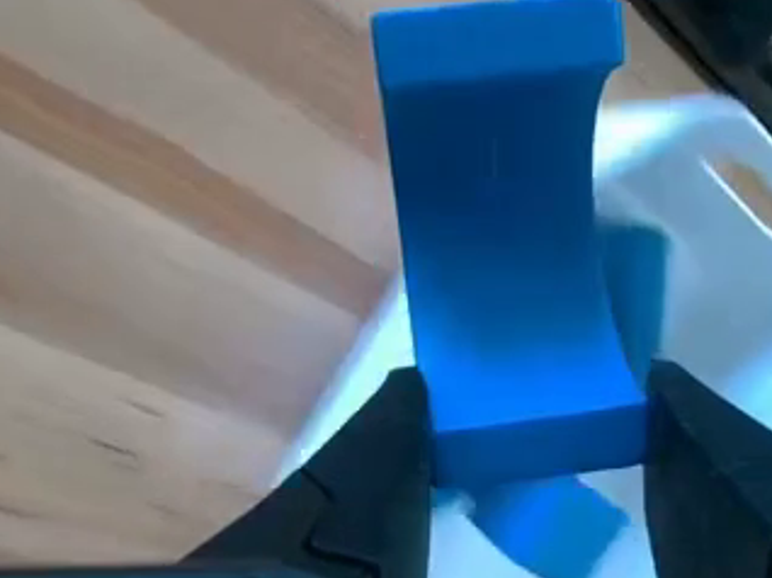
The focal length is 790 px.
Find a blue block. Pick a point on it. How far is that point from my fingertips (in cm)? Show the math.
Where the fingertips would meet: at (529, 401), depth ≈ 10.9 cm
Blue block: at (494, 66), depth ≈ 10.1 cm
Ahead = object depth - fingertip depth = 10.1 - 10.9 = -0.8 cm
Right of the fingertips ≈ -0.5 cm
Down from the fingertips ≈ -4.4 cm
Straight-line distance = √(ahead² + right² + down²) = √((-0.8)² + (-0.5)² + (-4.4)²) = 4.5 cm
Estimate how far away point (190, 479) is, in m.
0.238
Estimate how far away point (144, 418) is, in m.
0.226
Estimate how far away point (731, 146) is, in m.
0.221
